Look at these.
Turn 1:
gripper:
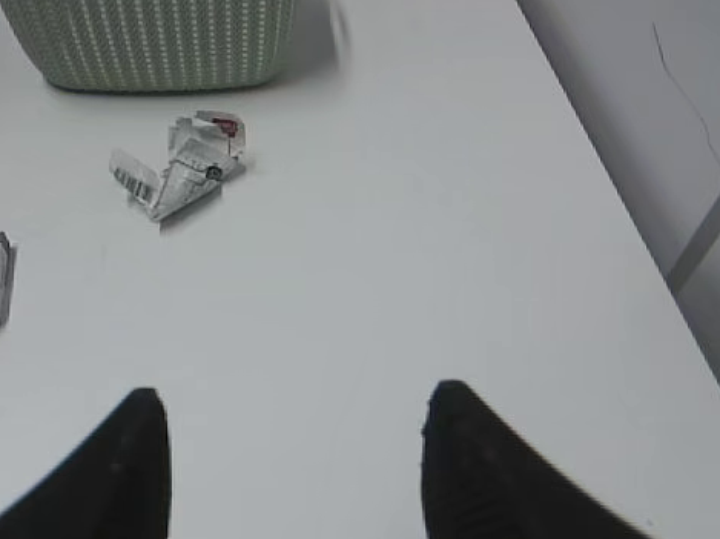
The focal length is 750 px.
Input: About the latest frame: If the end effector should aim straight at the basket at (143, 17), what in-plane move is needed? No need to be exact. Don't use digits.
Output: three inches to the left, then one inch up
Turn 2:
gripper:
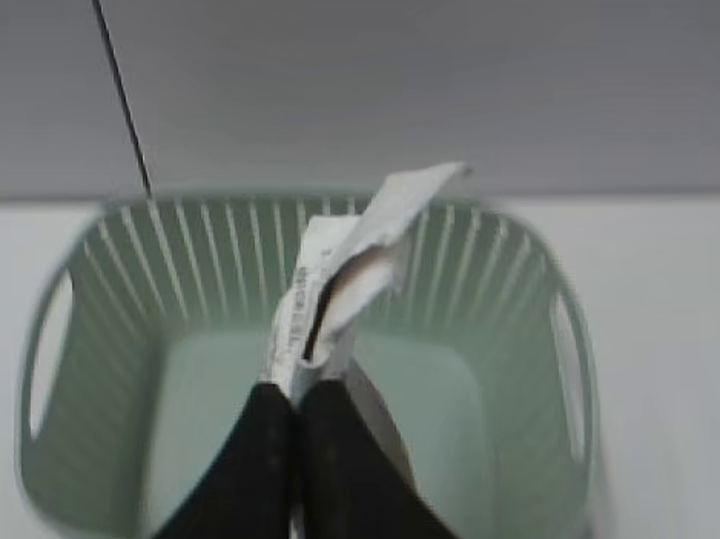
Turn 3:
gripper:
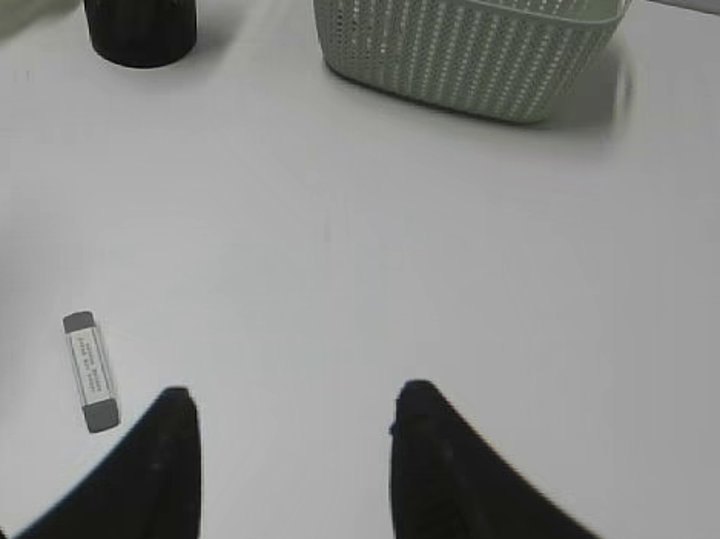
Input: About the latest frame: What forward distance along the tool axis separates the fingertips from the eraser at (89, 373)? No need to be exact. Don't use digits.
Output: nine inches
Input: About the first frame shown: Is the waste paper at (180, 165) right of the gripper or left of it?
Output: left
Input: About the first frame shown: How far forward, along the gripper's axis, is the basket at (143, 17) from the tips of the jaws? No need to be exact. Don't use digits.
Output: fifteen inches
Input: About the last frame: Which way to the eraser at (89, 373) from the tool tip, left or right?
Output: left
